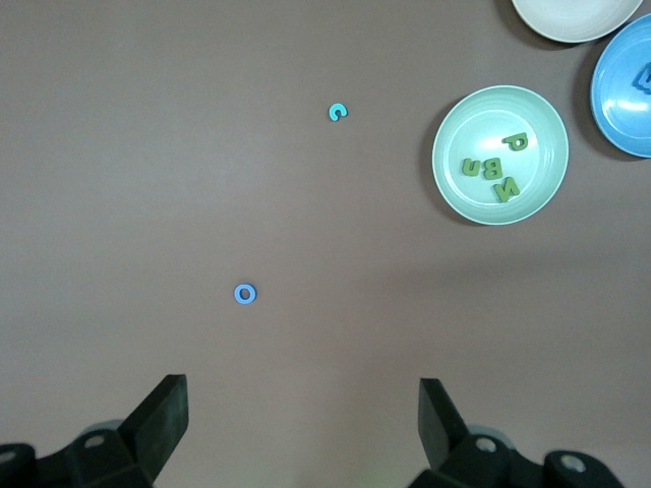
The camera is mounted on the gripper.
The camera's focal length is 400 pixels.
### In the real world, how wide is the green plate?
I'd say 19.6 cm.

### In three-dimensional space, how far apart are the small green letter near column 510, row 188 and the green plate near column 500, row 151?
Around 5.6 cm.

